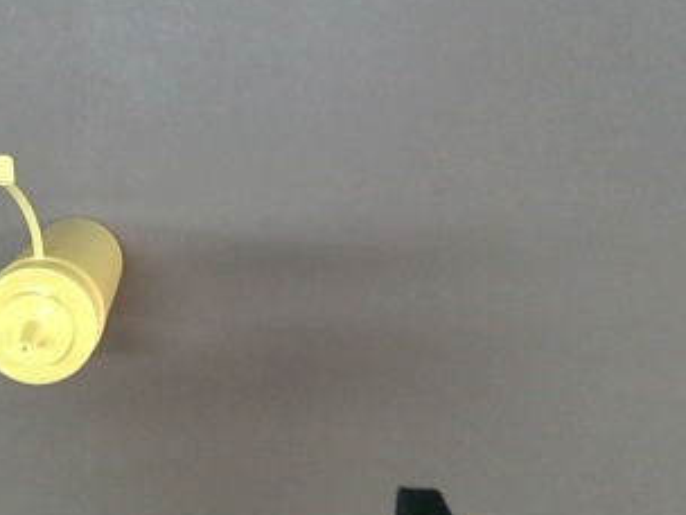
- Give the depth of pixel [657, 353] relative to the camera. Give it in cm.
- It's roughly 65.7 centimetres from the lens.
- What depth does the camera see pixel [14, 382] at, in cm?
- Around 59.0 centimetres.
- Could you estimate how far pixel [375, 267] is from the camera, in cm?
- It's 61.3 centimetres away.
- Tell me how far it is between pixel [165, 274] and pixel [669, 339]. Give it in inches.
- 14.0 inches or so.
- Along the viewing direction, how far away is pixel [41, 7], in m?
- 0.545 metres, roughly.
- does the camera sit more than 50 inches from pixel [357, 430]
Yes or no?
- no
